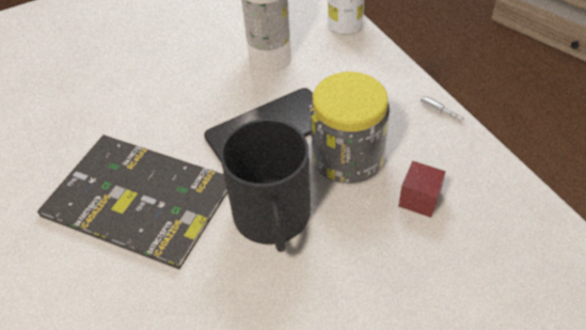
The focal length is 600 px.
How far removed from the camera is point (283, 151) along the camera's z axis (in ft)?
2.141

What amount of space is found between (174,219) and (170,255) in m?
0.045

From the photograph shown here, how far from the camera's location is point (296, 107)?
2.506ft

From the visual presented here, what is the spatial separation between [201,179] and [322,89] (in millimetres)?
176

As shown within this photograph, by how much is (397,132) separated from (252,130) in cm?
20.6

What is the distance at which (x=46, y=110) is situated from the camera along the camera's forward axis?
0.790 metres

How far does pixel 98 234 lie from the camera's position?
2.145ft

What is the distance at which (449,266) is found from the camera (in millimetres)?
621

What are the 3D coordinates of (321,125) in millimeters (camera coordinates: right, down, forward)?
(31, -42, 635)

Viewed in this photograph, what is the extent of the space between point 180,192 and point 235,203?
0.098m

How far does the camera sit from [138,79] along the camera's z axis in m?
0.820

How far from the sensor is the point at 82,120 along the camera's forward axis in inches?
30.55

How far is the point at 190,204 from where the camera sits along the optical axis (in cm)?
67.2

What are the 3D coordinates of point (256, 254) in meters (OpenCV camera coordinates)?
(-0.038, 0.095, 0.641)

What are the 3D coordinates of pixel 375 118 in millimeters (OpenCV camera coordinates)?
(86, -49, 617)

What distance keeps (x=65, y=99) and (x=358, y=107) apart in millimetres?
407

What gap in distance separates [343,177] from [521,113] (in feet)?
4.308

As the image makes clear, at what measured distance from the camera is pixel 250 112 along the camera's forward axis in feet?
2.497
